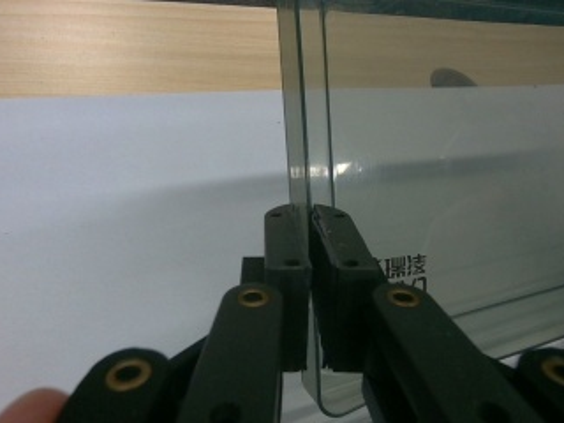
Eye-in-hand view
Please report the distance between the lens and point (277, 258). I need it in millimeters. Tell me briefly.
Measured from the camera, point (277, 258) is 83 mm away.
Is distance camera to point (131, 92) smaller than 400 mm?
yep
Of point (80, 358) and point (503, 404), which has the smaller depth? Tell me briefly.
Looking at point (80, 358) and point (503, 404), what sits nearer the lens is point (503, 404).
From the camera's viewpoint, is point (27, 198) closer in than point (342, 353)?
nope
